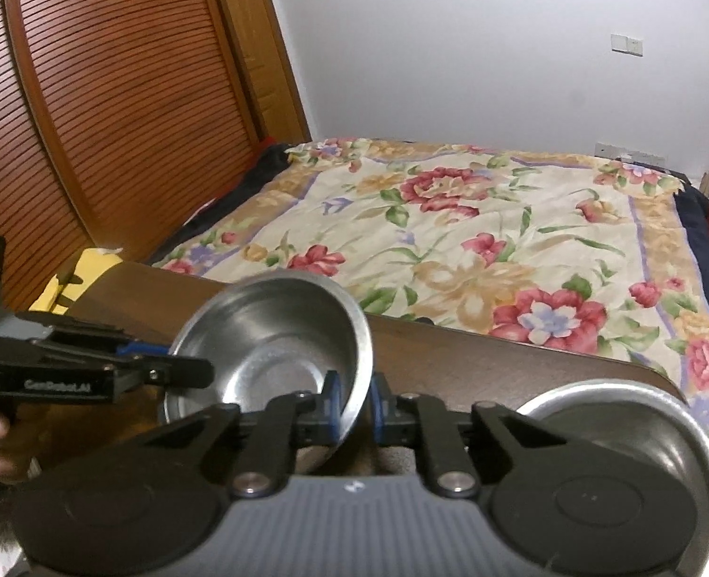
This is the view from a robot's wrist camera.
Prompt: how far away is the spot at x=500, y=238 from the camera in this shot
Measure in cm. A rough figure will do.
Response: about 71 cm

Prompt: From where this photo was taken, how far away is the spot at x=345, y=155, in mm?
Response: about 1188 mm

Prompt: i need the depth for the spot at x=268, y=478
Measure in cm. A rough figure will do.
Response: about 6 cm

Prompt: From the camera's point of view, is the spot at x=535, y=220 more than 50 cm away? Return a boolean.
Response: true

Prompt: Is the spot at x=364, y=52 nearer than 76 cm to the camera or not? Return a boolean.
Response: false

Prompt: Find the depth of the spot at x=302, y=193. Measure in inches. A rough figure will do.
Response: about 41 in

